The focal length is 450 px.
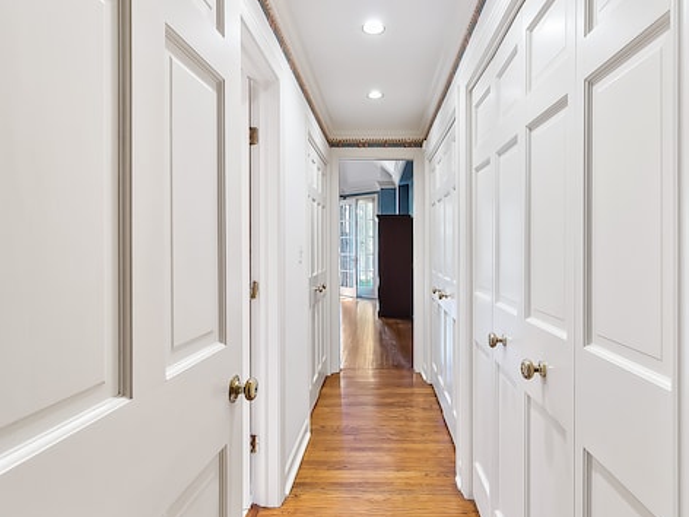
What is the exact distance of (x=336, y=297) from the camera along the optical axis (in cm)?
408

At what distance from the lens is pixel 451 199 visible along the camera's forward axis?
2657 millimetres

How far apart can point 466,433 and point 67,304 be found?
76.6 inches

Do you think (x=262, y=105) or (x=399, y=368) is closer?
(x=262, y=105)

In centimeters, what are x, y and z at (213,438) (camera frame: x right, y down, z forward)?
(-25, 35, 91)

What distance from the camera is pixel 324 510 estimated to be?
2.02 meters

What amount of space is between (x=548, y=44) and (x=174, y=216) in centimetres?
102

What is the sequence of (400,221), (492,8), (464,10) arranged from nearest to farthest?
(492,8) → (464,10) → (400,221)

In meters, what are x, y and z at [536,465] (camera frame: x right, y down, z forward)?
(0.54, 0.58, 1.24)

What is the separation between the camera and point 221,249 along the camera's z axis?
95cm

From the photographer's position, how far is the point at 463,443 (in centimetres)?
211

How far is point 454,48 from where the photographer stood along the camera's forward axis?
2.16 meters

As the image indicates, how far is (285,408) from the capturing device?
215cm

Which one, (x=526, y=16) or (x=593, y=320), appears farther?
(x=526, y=16)

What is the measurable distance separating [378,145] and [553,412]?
3.05m

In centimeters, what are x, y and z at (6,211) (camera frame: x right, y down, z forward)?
(-33, -5, 45)

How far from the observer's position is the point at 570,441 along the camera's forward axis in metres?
1.01

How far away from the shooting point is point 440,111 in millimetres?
2864

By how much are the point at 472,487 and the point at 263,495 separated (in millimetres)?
938

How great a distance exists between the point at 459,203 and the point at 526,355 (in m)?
1.02

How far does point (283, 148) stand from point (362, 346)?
11.7 ft

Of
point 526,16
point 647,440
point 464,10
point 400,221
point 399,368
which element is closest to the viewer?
point 647,440

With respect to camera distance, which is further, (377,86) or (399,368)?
(399,368)
